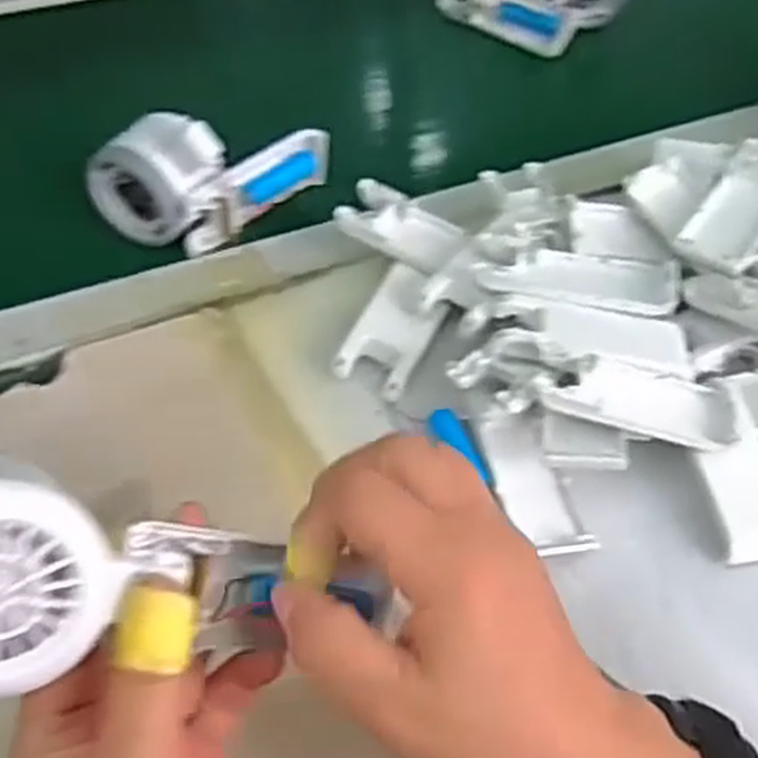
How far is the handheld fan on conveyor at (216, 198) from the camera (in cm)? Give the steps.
Opposite edges: (88, 160), (321, 186)
True size ≈ 13.5 cm
Size in the image = √((321 - 88)² + (186 - 160)²) = 234 px
Focal length ≈ 950 px
Distance from the camera = focal length × true size / size in the image = 950 × 13.5 / 234 = 54.8 cm
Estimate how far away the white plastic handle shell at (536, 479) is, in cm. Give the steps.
Opposite edges: (488, 409), (566, 555)
True size ≈ 8.1 cm
Size in the image = √((566 - 488)² + (555 - 409)²) = 166 px
Distance from the camera = focal length × true size / size in the image = 950 × 8.1 / 166 = 46.4 cm
